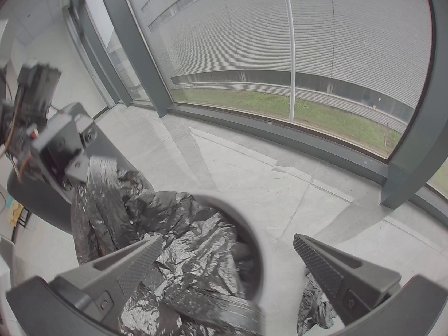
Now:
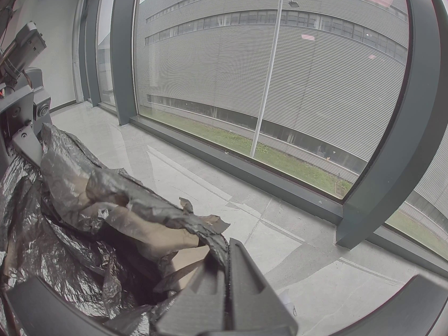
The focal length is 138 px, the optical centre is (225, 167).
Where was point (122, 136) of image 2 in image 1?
[166, 127]
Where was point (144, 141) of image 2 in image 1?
[189, 127]
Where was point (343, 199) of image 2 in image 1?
[388, 158]
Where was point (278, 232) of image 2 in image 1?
[327, 193]
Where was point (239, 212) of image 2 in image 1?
[291, 179]
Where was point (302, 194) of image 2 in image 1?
[348, 156]
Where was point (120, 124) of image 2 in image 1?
[160, 116]
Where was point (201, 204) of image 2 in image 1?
[255, 175]
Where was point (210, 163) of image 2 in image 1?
[256, 136]
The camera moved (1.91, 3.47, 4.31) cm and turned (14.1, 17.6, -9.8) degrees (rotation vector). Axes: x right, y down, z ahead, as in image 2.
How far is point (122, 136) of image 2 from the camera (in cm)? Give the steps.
Match in image 1: (166, 127)
Lens distortion: too large to triangulate
Estimated depth ≈ 68.7 cm
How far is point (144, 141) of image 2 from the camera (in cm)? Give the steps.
Match in image 1: (189, 127)
Lens distortion: too large to triangulate
Estimated depth ≈ 65.0 cm
